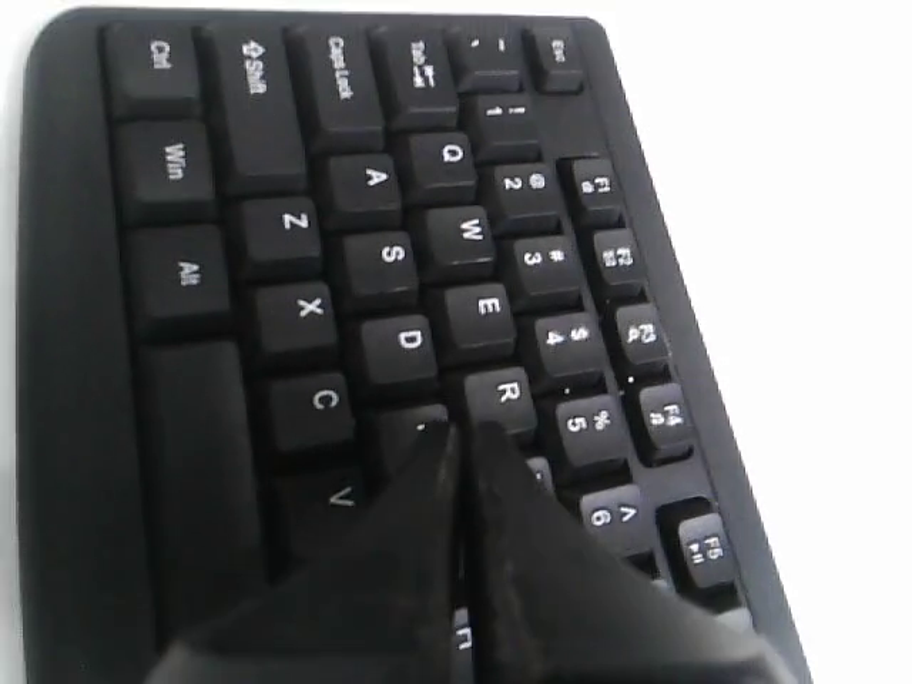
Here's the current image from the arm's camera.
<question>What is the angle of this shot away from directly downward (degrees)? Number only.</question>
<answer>25</answer>
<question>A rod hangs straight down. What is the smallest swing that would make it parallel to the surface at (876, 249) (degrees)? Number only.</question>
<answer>90</answer>
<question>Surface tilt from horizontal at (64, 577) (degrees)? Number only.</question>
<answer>24</answer>
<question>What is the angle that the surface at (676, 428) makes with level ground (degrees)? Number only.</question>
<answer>4</answer>
